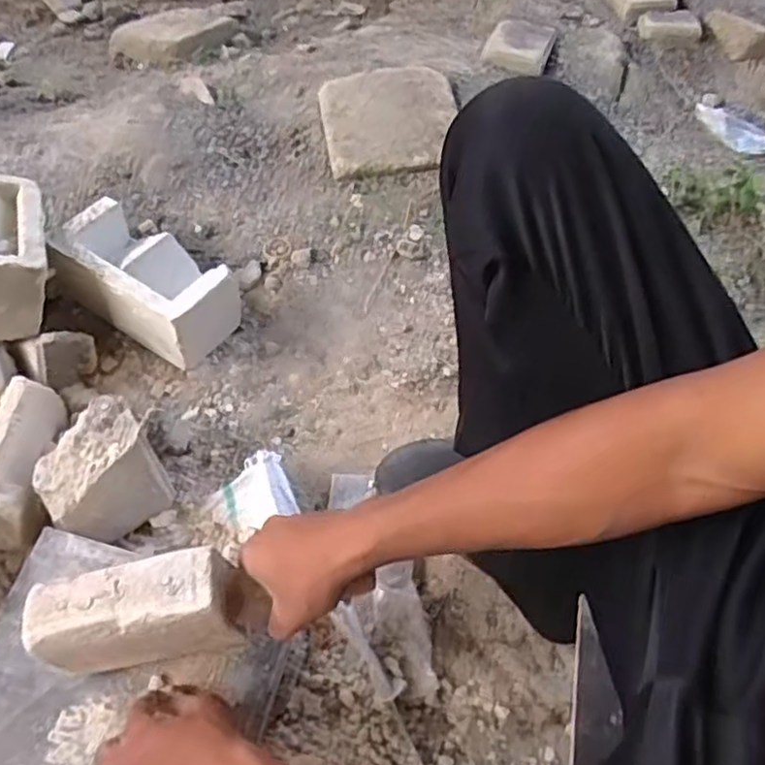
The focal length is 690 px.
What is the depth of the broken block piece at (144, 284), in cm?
83.1
